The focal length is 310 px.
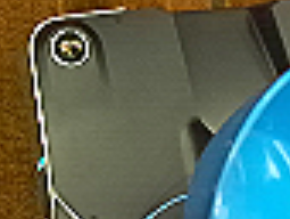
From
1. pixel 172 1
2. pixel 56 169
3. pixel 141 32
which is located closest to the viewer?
pixel 56 169

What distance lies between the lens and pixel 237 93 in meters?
0.537

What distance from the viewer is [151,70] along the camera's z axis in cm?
46.1

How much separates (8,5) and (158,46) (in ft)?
1.391

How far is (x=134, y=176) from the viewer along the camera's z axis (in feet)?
1.371

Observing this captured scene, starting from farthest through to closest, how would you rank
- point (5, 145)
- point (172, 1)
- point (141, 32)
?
point (172, 1) → point (5, 145) → point (141, 32)

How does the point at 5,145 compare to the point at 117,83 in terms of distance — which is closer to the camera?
the point at 117,83

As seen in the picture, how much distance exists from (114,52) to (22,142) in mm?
351

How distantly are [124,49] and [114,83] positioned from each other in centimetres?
5.6

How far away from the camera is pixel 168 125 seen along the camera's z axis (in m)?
0.448

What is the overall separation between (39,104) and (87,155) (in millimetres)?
98

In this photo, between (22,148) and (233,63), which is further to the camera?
(22,148)

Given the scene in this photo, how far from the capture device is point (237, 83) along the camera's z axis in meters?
0.544

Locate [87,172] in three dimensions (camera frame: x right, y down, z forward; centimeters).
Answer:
(-7.7, 8.3, 40.5)

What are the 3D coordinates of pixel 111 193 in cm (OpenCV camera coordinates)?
(-4.5, 11.0, 40.6)

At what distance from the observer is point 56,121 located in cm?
41.1

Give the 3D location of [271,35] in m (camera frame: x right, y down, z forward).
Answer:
(0.228, -0.134, 0.570)

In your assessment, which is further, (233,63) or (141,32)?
(233,63)

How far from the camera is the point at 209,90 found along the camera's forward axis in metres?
0.525

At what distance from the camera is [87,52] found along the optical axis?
44.1 centimetres

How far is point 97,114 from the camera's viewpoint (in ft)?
1.397

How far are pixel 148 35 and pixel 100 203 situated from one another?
0.253m

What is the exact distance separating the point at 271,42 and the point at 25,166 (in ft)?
1.830
